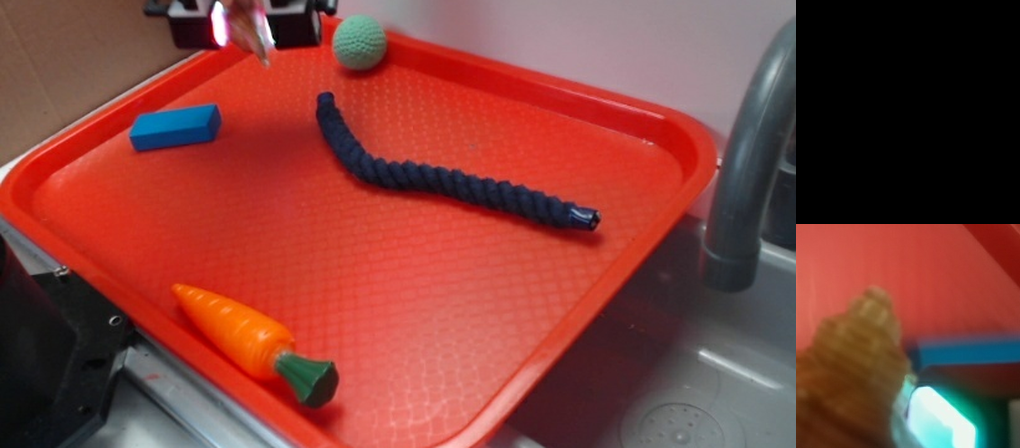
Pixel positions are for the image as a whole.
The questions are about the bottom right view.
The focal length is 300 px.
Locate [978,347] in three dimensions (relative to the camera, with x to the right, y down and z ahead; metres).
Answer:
(0.030, 0.005, 0.137)

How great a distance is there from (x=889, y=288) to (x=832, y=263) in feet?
0.093

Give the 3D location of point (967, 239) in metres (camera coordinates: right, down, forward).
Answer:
(0.030, -0.047, 0.154)

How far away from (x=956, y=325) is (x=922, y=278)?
0.027 m

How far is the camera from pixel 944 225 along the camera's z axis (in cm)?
14.9

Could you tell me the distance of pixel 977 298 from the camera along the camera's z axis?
0.155 m

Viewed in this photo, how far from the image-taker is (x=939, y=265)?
14.8 cm

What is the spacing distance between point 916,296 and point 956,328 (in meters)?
0.025

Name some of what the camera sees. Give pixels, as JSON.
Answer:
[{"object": "shell", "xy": [835, 411]}]

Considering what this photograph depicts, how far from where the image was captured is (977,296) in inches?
6.10

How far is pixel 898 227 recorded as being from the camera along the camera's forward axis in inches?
5.53

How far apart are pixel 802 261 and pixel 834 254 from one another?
15 mm

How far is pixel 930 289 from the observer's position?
0.146 metres

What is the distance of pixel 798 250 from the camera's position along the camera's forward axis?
12.2 centimetres

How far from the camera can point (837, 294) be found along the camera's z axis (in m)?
0.129
